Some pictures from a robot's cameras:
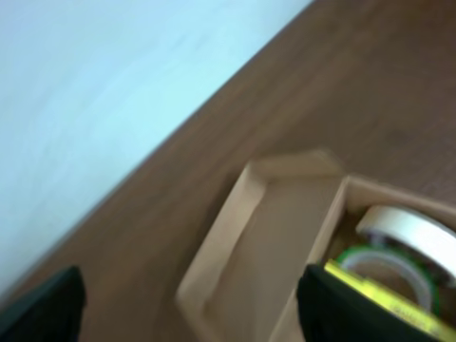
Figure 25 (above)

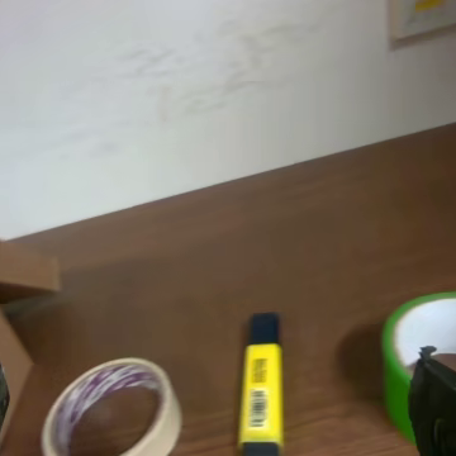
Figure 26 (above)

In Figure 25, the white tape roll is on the right.
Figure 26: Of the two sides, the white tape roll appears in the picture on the left.
